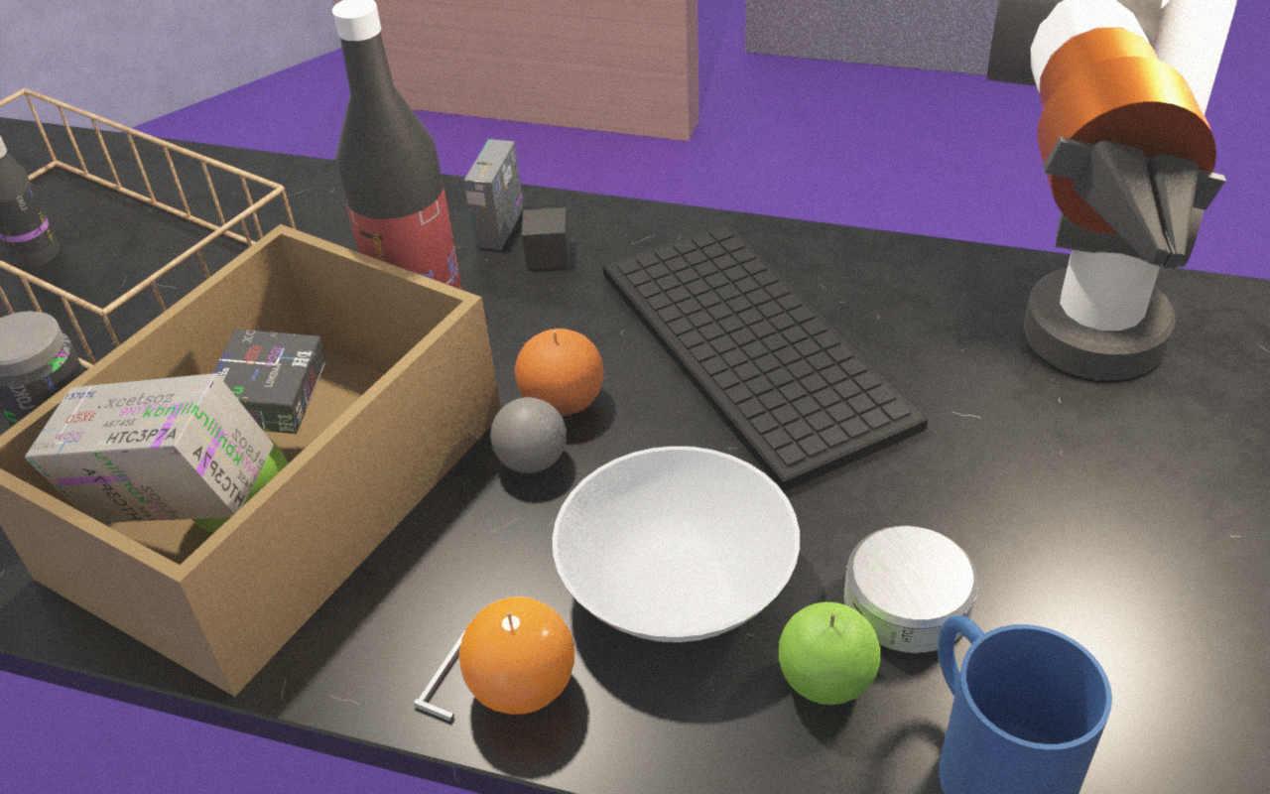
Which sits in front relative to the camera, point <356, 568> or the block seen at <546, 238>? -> That's point <356, 568>.
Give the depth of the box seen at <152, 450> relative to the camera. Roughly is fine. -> Estimated at 76 centimetres.
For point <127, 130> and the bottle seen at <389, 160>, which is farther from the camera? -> Point <127, 130> is the more distant one.
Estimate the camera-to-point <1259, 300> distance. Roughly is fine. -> Roughly 104 centimetres.
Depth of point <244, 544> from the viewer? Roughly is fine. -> About 77 centimetres from the camera.
